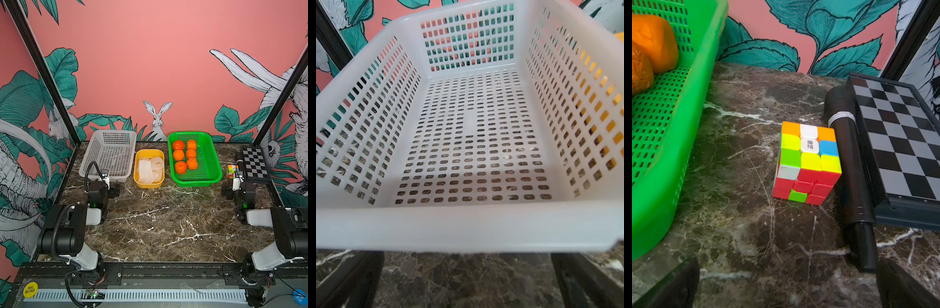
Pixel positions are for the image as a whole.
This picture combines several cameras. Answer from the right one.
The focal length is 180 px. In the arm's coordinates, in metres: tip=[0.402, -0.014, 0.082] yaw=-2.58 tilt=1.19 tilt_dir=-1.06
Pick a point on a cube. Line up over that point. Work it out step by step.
Cube: pixel (806, 163)
Going straight down, the gripper lands at: (775, 291)
Error right in the picture ≈ 0.018 m
Error up in the picture ≈ 0.079 m
Picture right, in the arm's axes = (cos(yaw), sin(yaw)) = (cos(-2.58), sin(-2.58)) = (-0.846, -0.533)
Picture up, in the arm's axes = (-sin(yaw), cos(yaw)) = (0.533, -0.846)
Move = error right × picture right + error up × picture up = 0.018 × (-0.846, -0.533) + 0.079 × (0.533, -0.846) = (0.027, -0.076) m
Goal = tip + move = (0.402, -0.014) + (0.027, -0.076) = (0.429, -0.090) m
Length of the move = √(0.027² + (-0.076)²) = 0.081 m
Lined up before moving (within 0.02 m)? 0.081 ≥ 0.02, so no
